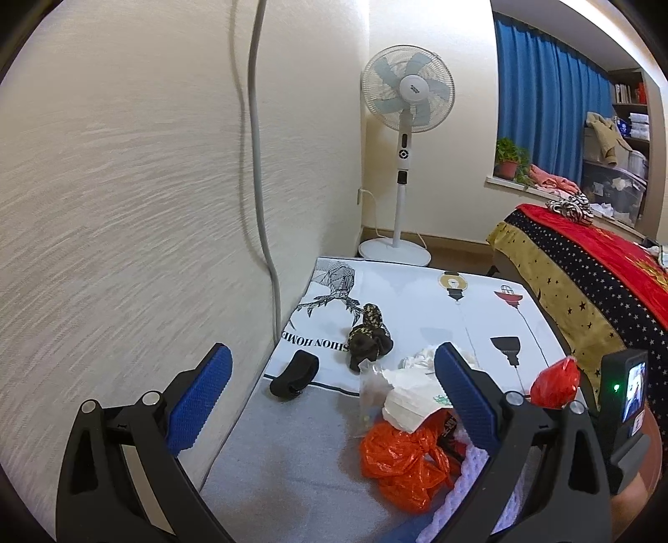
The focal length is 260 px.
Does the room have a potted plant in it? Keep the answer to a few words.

Yes, a green one

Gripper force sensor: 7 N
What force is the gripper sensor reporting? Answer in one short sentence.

The gripper force sensor reports 7 N.

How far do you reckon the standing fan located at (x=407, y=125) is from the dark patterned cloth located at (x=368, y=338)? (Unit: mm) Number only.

1109

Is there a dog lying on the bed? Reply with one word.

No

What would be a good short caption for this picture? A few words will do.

Gripper above a cluttered bedroom surface

